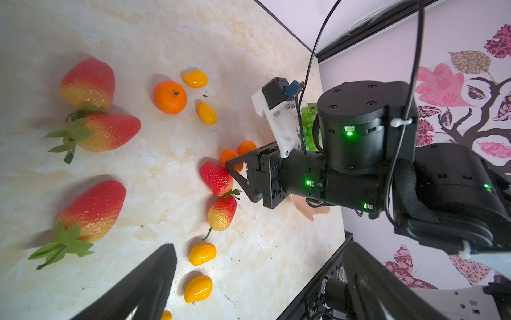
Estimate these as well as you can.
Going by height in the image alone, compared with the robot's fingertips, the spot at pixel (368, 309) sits lower.
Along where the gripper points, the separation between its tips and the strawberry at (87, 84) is 0.121m.
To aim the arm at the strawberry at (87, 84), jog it 0.165m to the left and 0.065m up.
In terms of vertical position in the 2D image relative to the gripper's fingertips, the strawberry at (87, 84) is further up.
